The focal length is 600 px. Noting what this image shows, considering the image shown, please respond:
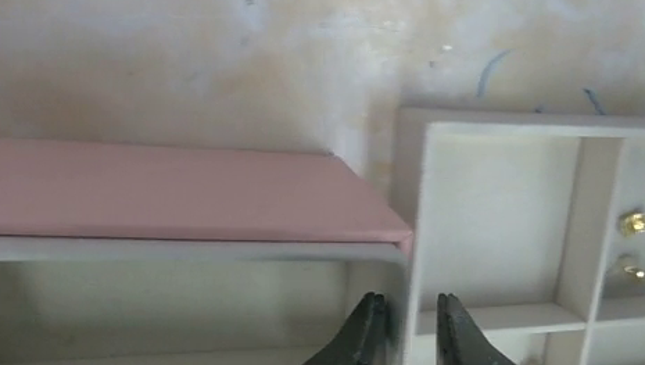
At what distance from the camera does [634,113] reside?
0.781ft

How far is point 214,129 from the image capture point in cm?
20.5

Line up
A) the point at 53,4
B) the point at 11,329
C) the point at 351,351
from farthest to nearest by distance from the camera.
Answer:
the point at 11,329 > the point at 53,4 > the point at 351,351

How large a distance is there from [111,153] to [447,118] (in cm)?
10.6

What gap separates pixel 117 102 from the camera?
197mm

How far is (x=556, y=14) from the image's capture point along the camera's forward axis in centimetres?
21.8

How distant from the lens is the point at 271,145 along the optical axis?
0.211 m

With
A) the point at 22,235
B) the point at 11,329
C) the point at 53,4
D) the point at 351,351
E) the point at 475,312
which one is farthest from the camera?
the point at 475,312

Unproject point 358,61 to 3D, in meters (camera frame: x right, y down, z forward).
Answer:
(0.013, -0.041, 0.208)

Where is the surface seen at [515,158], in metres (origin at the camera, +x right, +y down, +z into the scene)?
(0.077, -0.009, 0.232)

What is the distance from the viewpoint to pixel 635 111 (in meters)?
0.238

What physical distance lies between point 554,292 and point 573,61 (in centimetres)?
10.2

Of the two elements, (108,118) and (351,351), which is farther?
(108,118)

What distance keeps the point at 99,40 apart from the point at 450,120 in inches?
4.39

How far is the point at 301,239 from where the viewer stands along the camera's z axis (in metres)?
0.137

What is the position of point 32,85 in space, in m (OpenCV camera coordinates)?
(-0.083, -0.028, 0.191)

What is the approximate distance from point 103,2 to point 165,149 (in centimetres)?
4.5

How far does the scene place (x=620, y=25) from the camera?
0.225 meters

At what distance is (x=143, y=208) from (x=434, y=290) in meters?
0.139

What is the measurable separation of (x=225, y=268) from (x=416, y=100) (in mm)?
91

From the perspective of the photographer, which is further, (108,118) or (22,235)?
(108,118)

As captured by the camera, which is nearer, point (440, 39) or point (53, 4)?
point (53, 4)

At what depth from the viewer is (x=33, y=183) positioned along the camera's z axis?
150 mm
